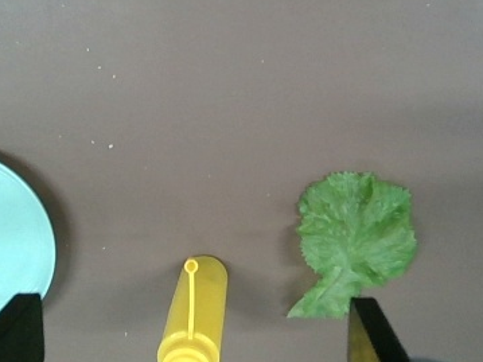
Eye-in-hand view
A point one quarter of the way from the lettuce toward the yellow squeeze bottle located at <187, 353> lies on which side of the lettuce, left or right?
Left
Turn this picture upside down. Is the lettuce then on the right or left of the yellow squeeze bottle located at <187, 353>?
Left
